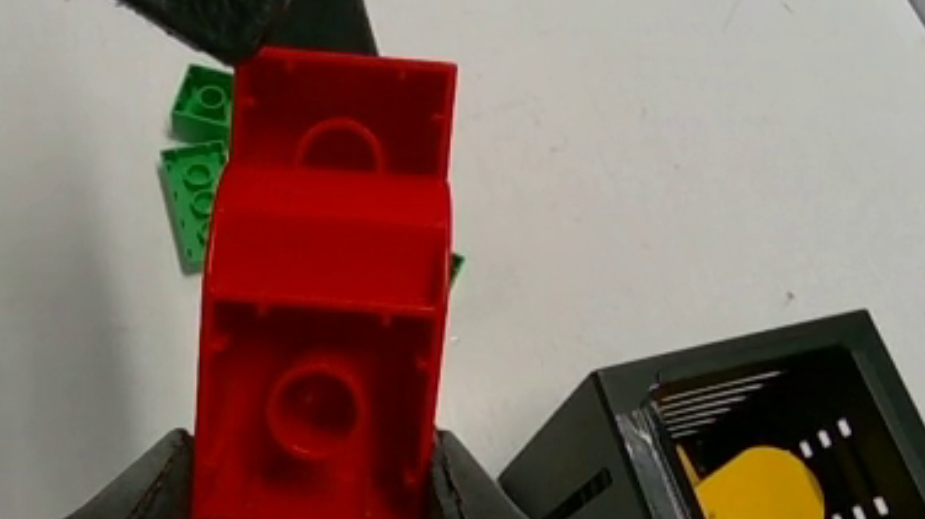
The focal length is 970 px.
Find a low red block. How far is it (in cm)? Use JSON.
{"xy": [328, 271], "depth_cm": 12.4}
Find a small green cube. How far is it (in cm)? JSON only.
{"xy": [200, 111], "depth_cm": 47.4}
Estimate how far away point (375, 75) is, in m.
0.140
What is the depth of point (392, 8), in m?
0.535
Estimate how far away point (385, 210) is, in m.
0.126
